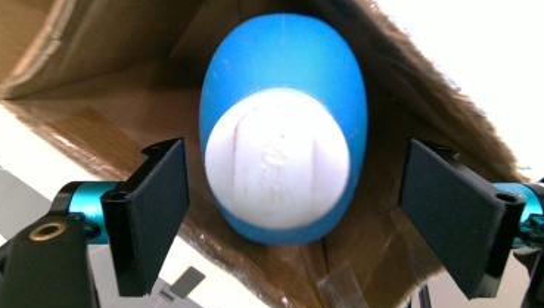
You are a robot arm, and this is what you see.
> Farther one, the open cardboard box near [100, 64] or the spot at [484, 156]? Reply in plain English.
The open cardboard box near [100, 64] is further.
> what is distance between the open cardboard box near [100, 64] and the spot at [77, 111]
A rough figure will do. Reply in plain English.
Roughly 0.03 metres in a straight line.
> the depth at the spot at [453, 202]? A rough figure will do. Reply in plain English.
That's 0.08 metres.
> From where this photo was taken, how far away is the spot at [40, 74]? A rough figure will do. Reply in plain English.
Close to 0.10 metres.
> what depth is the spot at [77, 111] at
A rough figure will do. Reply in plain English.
0.12 metres from the camera.
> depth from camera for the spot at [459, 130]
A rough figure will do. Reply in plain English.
Somewhere near 0.12 metres.
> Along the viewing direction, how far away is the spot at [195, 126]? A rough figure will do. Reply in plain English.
About 0.18 metres.
